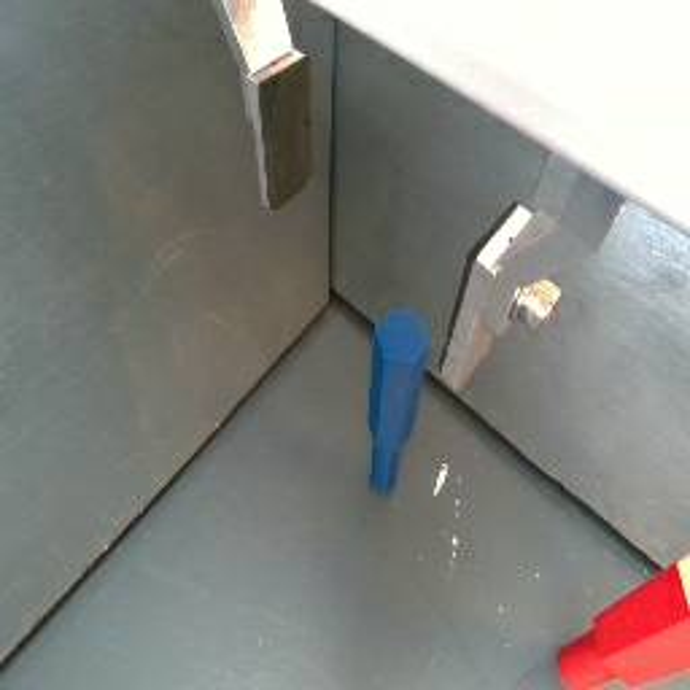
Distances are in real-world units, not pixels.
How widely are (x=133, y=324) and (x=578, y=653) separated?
250 millimetres

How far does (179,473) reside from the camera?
25.1 cm

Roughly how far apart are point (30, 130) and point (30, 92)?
14mm

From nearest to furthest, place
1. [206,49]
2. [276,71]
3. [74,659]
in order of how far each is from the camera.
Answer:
[276,71] → [74,659] → [206,49]

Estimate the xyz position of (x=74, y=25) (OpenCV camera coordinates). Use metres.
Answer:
(-0.136, -0.125, 0.216)

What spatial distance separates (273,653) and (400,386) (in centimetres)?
12.0

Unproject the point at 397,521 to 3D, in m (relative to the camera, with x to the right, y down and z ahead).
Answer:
(0.034, 0.073, 0.237)

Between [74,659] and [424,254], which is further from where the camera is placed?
[424,254]

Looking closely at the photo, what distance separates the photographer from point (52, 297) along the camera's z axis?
0.688ft

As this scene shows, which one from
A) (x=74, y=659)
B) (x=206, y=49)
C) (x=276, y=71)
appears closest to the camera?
(x=276, y=71)

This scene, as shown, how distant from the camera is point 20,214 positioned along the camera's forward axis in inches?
7.97

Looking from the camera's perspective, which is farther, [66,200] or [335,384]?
[335,384]

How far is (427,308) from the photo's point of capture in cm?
27.4

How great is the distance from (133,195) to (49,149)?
4.0 cm

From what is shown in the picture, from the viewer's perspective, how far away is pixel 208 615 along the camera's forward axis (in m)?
0.214

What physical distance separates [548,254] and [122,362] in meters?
0.212

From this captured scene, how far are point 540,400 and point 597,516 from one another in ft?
0.188

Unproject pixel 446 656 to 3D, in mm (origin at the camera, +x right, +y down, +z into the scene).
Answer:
(53, 113, 205)

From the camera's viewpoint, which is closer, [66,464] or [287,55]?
[287,55]

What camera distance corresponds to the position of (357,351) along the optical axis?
294 millimetres

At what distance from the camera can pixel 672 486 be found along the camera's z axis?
212mm

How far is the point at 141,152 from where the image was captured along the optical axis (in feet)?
0.767

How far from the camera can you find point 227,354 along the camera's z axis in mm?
261
